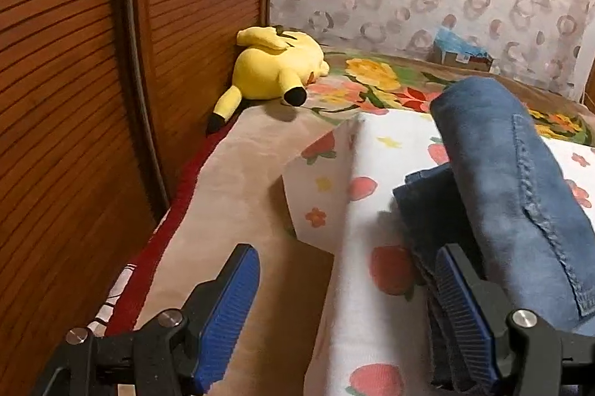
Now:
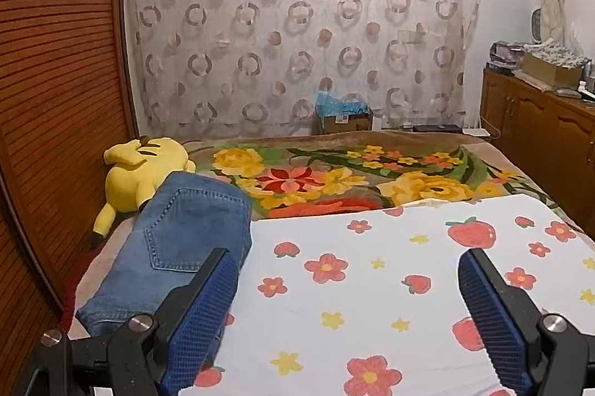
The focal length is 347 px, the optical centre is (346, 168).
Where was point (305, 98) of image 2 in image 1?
[426, 30]
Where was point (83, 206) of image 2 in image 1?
[207, 84]
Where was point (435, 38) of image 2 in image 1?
[561, 6]
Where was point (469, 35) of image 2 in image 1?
[592, 12]
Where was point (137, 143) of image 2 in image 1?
[273, 31]
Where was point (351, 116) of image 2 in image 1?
[472, 58]
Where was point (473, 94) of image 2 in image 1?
[582, 70]
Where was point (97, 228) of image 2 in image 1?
[219, 110]
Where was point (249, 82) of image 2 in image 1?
[372, 2]
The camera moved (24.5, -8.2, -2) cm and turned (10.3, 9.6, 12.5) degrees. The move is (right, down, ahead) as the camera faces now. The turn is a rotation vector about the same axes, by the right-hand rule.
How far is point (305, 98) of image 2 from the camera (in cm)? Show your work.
Same point in image 1: (426, 30)
Lens distortion: too large to triangulate
Depth by eye: about 208.3 cm
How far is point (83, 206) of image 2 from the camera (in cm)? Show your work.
Same point in image 1: (207, 84)
Lens distortion: too large to triangulate
Depth by eye: about 75.1 cm
